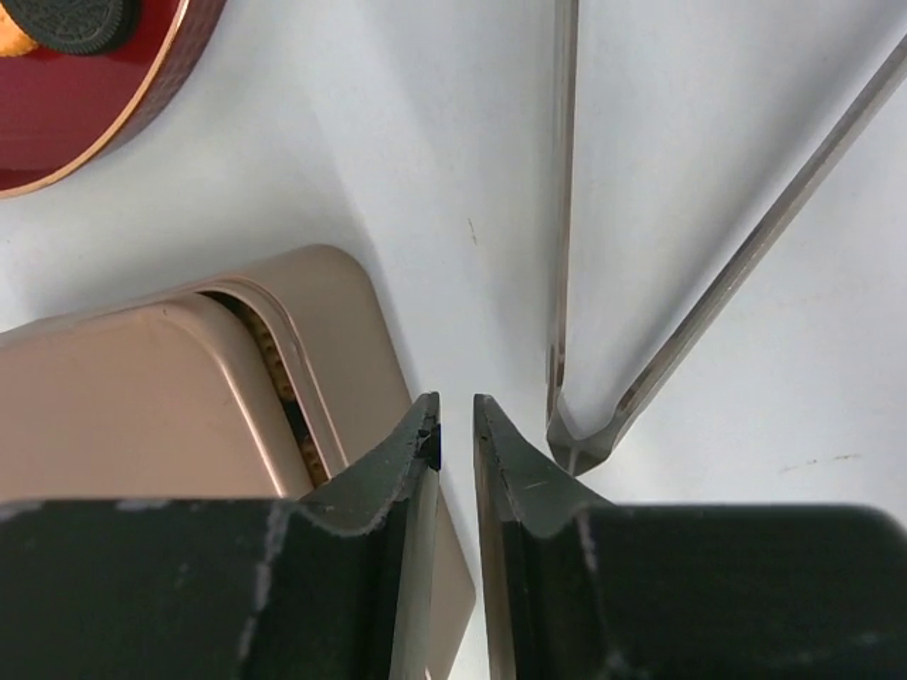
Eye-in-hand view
Aligning the TCP with the red plate @ (71, 109) requires a shift to the left.
In the photo, the black cookie @ (71, 27) is found to the left of the gripper.
The black cookie @ (71, 27) lies at roughly 7.6 inches from the camera.
